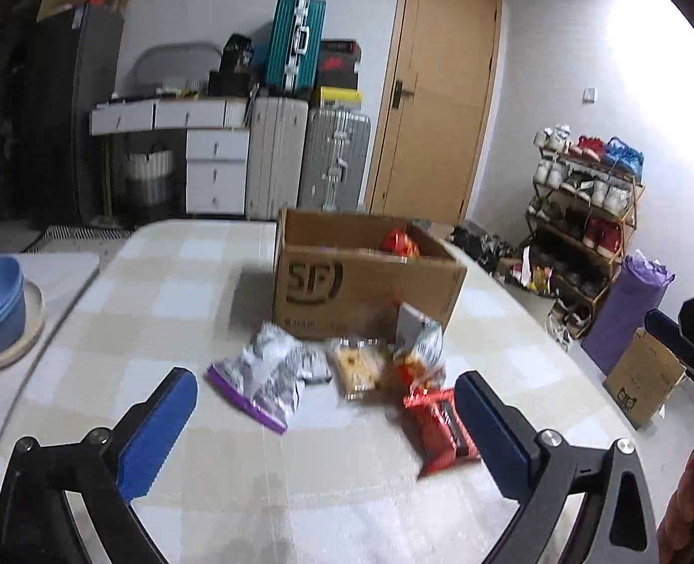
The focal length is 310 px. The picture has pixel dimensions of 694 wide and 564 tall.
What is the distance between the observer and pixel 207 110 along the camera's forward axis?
1382mm

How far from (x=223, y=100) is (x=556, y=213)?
204.4 centimetres

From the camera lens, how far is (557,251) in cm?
163.5

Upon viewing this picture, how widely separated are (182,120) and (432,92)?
6.165ft

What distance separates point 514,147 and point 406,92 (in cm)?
99.5

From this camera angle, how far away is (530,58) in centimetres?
171.1

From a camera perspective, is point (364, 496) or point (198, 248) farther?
point (198, 248)

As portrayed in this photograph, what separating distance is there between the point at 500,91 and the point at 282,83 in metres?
2.01

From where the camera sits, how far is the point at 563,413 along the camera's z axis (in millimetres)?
280

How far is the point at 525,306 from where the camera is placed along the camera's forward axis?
106.1 centimetres

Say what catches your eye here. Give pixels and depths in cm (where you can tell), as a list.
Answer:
- crumpled silver-and-white bag [422, 341]: 27.0 cm
- red-orange bag [400, 243]: 41.4 cm
- red rectangular snack packet [440, 431]: 22.7 cm
- shoe rack [586, 208]
- wooden door [435, 102]: 215.3 cm
- checked beige-and-white tablecloth [284, 509]: 16.7 cm

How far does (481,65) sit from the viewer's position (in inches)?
80.33

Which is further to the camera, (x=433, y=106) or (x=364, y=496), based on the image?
(x=433, y=106)

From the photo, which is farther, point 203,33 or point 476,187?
point 476,187

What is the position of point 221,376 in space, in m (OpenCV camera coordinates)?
(-0.114, 0.087, 0.258)

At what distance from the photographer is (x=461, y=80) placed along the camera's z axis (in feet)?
6.87

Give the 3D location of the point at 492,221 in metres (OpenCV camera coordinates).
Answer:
(1.280, -0.522, 2.462)

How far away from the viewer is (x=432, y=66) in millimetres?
1984
